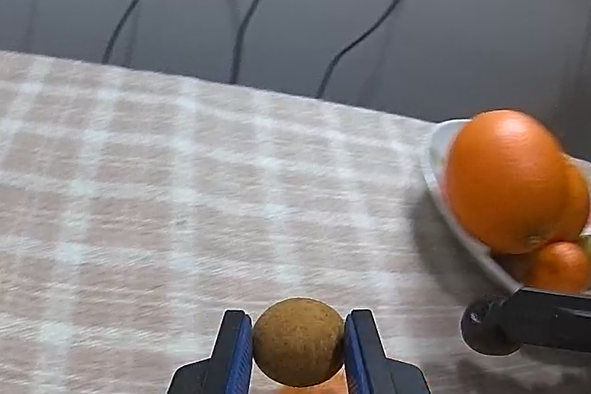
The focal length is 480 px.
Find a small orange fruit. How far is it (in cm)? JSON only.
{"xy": [561, 266], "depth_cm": 23.6}
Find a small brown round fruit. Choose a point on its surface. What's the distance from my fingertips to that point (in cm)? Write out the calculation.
Where the fingertips would meet: at (298, 327), depth ≈ 13.1 cm
Small brown round fruit: at (297, 336), depth ≈ 12.1 cm
Forward = object depth − fingertip depth = 12.1 − 13.1 = -1.0 cm
Right of the fingertips ≈ 0.0 cm
Down from the fingertips ≈ 0.0 cm
Total distance = √(forward² + right² + down²) = √((-1.0)² + 0.0² + 0.0²) = 1.0 cm
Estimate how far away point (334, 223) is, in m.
0.252
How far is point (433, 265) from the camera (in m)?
0.255
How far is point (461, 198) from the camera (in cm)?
21.9
